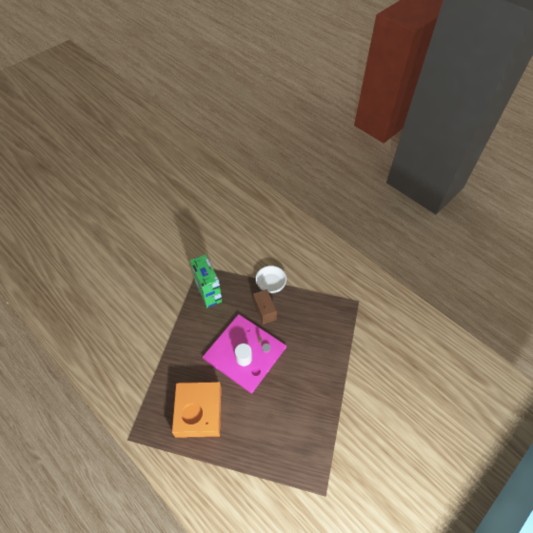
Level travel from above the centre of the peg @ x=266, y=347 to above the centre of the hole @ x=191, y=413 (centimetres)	20.9 centimeters
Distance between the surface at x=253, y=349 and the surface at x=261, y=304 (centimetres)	10.3 centimeters
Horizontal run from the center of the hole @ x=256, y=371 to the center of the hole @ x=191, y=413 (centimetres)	15.8 centimeters
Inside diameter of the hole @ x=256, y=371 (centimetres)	2.0 centimeters
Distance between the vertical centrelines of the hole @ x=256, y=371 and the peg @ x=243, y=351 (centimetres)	4.0 centimeters
